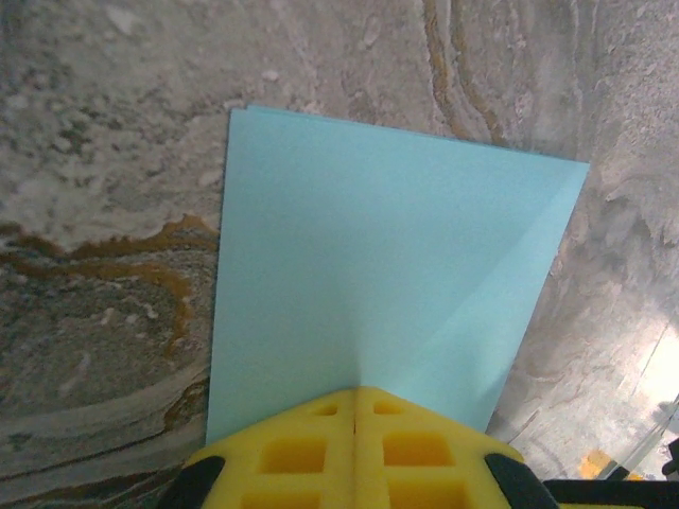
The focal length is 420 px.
**In this picture, how far from the camera is point (458, 171) (cm)? Answer in JSON.**
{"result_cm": 8.4}

**Which is further into the scene, point (602, 132) or the sheet at (393, 255)? Answer in JSON.**
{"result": "point (602, 132)"}

**How far is point (654, 74) from where the picture was taken (cm)? Answer in JSON.**
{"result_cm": 12.3}

**depth check: point (467, 146) vs point (473, 468), which is farther
Answer in JSON.**
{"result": "point (467, 146)"}

**Looking at this photo, what's the depth of point (249, 181) (cm)? Answer in JSON.**
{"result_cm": 5.8}

**Work out how far point (579, 344) is from the camera's viewpoint. Report lengths in cm. Answer in JSON.**
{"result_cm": 18.3}

**Say how far point (473, 468) is from the sheet at (393, 255). Report lengths in cm. Answer in JSON.**
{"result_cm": 3.9}

